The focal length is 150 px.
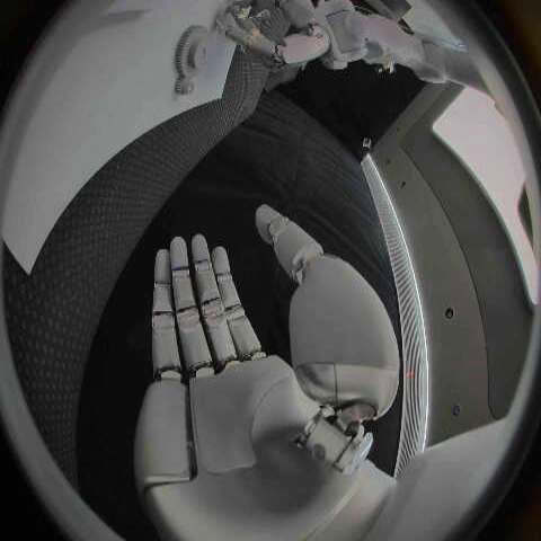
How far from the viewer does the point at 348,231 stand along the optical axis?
95.7cm

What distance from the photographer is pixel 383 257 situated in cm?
124.7

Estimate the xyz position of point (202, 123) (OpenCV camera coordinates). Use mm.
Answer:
(-128, -234, 232)

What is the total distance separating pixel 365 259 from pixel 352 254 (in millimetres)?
203

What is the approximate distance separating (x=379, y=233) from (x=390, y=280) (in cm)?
46.7

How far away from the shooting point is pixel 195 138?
9.46 inches

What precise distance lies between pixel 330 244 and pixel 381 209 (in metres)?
1.603

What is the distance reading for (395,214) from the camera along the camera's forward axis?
4.723 ft

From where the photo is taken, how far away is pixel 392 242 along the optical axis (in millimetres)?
1414

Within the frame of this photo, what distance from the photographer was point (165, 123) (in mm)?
137

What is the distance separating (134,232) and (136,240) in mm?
20

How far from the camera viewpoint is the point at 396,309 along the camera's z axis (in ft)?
3.439

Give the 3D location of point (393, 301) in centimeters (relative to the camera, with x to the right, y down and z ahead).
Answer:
(114.4, 22.8, 106.5)

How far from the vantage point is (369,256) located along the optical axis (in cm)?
103.1

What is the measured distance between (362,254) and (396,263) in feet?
2.688

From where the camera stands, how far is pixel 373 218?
4.850 ft

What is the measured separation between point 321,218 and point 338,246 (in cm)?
16.5

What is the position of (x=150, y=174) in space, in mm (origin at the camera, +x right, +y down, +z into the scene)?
(-166, -110, 162)
